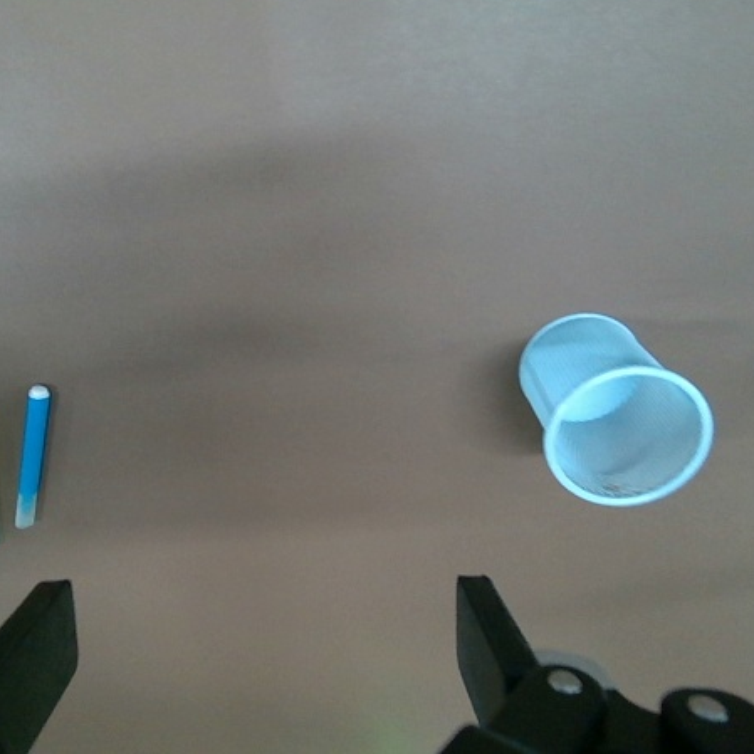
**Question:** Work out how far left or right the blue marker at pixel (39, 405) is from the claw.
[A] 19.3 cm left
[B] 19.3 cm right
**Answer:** [A] 19.3 cm left

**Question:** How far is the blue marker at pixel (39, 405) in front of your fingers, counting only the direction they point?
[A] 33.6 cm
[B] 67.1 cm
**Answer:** [A] 33.6 cm

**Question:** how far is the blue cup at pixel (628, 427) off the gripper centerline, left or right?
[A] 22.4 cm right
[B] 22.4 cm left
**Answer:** [A] 22.4 cm right

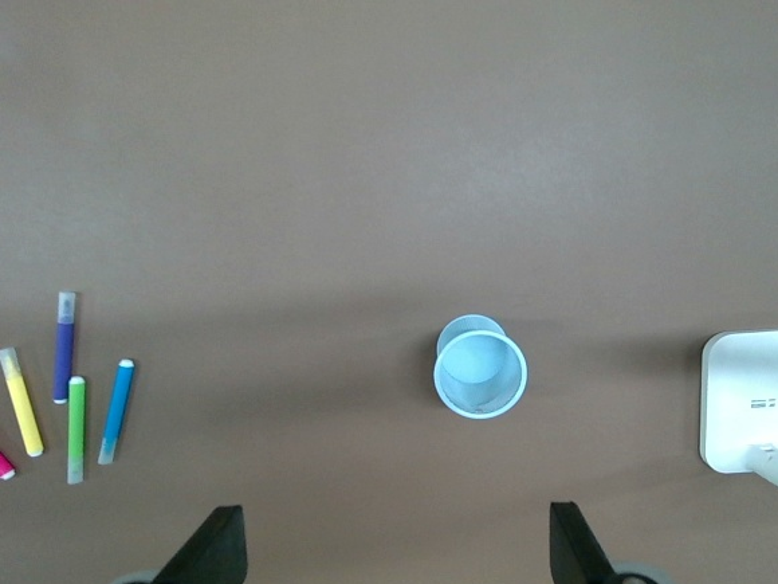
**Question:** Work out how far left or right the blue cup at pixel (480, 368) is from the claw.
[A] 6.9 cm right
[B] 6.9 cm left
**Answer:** [A] 6.9 cm right

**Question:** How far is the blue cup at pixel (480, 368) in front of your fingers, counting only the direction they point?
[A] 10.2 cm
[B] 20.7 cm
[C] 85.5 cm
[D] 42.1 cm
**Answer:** [D] 42.1 cm

